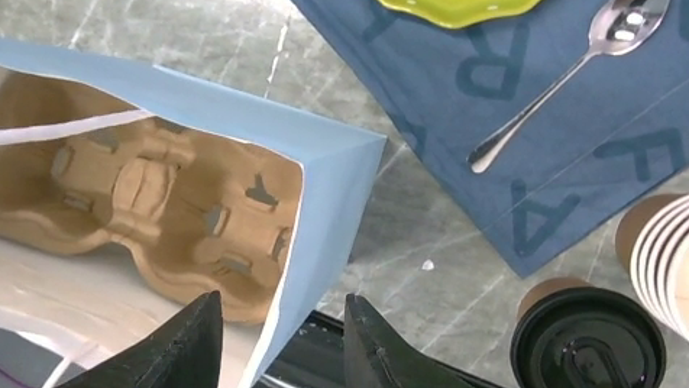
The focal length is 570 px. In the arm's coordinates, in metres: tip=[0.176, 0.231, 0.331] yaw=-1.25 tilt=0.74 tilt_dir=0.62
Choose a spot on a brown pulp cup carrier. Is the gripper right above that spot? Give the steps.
Brown pulp cup carrier: at (31, 199)
Going straight down, the gripper lands at: (405, 194)
Offset right in the picture: about -0.215 m
Offset up in the picture: about 0.009 m
Picture right, in the arm's axes = (cos(yaw), sin(yaw)) = (cos(-1.25), sin(-1.25)) = (0.315, -0.949)
Picture up, in the arm's axes = (-sin(yaw), cos(yaw)) = (0.949, 0.315)
Move = offset right * picture right + offset up * picture up = -0.215 * (0.315, -0.949) + 0.009 * (0.949, 0.315) = (-0.059, 0.207) m
New position = tip + move = (0.176, 0.231) + (-0.059, 0.207) = (0.117, 0.438) m
Length of the move = sqrt((-0.059)^2 + 0.207^2) = 0.215 m
Lined up (within 0.02 m)? 0.215 >= 0.02, so no
